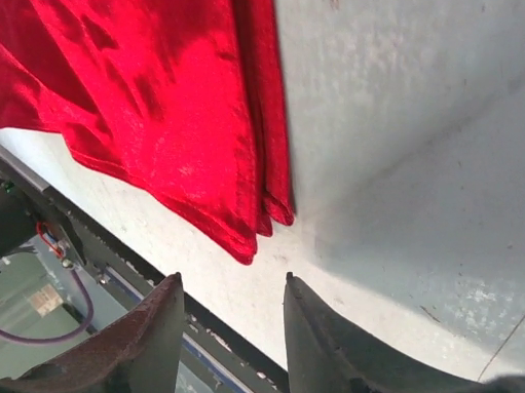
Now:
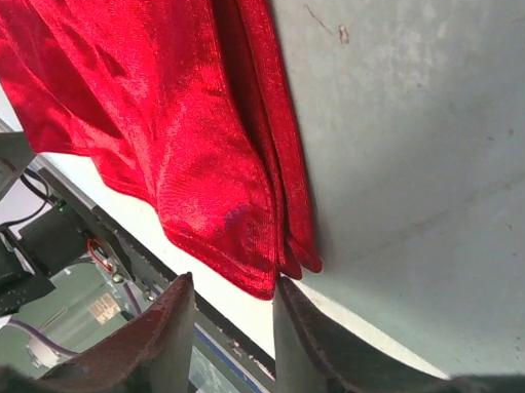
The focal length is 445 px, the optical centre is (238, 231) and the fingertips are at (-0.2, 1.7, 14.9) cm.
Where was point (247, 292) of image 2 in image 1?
[232, 255]
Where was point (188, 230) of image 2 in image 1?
[182, 195]
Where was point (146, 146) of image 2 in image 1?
[126, 119]
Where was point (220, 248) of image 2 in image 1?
[211, 213]
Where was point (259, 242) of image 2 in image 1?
[243, 210]
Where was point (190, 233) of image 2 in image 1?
[184, 198]
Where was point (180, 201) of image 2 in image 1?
[177, 167]
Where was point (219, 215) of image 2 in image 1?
[212, 181]
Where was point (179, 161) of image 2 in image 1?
[175, 128]
